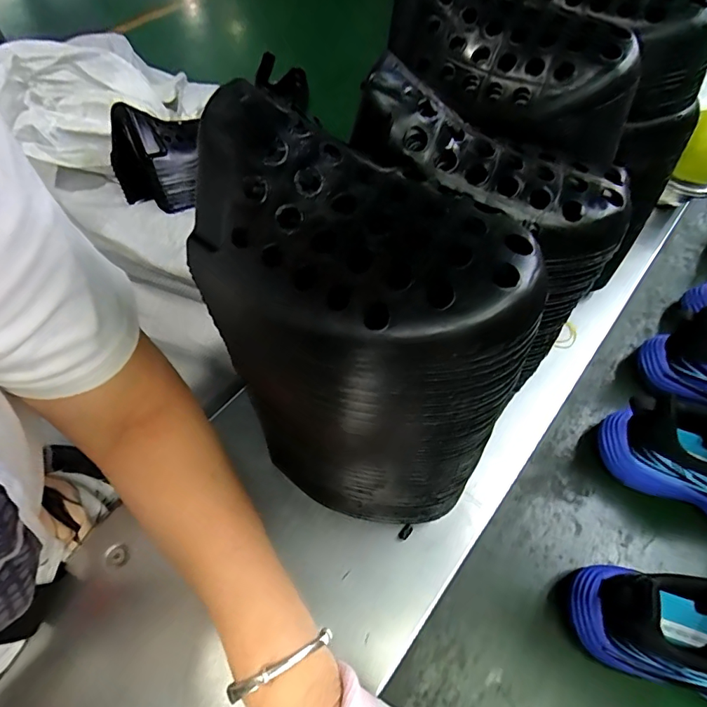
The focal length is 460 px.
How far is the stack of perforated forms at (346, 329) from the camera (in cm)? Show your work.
Opposite edges: (198, 139), (539, 324)
Actual span ≈ 21.8 cm
Span in the image = √((539 − 198)² + (324 − 139)²) = 388 px
Distance = focal length × actual span ÷ span in the image = 460 × 21.8 ÷ 388 = 25.8 cm
